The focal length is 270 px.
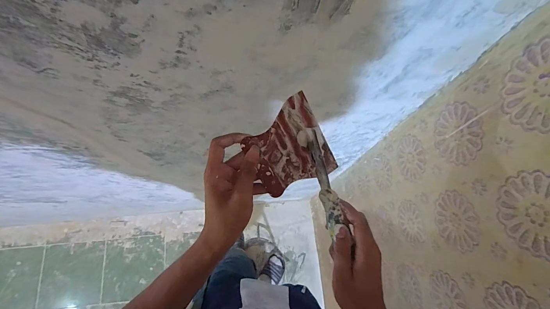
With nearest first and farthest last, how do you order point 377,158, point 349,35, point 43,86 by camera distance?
1. point 349,35
2. point 43,86
3. point 377,158

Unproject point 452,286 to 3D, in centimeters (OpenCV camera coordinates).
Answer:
(33.1, 24.6, 50.5)

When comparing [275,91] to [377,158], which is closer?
[275,91]

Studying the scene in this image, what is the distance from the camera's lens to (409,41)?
1.152ft

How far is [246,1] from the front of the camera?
267 mm

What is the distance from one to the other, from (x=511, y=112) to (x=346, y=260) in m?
0.293

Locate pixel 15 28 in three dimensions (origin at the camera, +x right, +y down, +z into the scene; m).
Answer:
(-0.259, -0.126, 0.271)

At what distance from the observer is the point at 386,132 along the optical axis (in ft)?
2.279

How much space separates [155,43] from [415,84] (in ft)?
1.355

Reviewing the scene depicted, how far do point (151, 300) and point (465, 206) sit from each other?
1.641 ft

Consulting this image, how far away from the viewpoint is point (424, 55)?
15.06 inches

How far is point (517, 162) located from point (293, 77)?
0.319 metres

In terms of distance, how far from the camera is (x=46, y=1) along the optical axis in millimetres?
245

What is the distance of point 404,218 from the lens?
665 millimetres

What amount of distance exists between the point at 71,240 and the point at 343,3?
243.7 cm

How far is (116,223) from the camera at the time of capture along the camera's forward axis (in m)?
1.980

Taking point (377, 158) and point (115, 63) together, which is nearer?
point (115, 63)

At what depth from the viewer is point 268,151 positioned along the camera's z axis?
35.5 centimetres

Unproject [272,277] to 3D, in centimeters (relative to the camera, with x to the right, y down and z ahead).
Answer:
(-1.5, 62.4, 137.1)

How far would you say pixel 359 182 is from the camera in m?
0.966

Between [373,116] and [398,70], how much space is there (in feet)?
0.589

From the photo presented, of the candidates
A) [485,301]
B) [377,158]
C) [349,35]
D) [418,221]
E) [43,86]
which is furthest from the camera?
[377,158]
